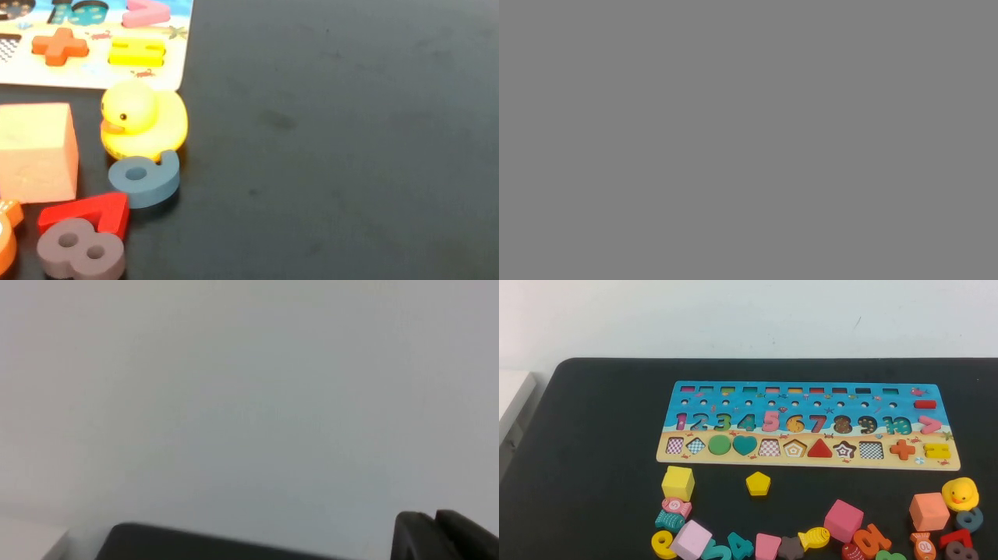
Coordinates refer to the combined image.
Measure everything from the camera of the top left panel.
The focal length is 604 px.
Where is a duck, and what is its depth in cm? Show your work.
Pixel: (141, 120)
Edges: (103, 118), (187, 122)
Size in pixels = sqrt((187 - 103)**2 + (122 - 118)**2) = 84 px
Physical size ~ 4.1 cm
Depth = focal length * physical size / size in pixels = 604 * 4.1 / 84 = 29.5 cm
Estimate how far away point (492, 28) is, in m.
0.416
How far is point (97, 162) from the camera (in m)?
0.302
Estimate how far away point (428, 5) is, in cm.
43.4
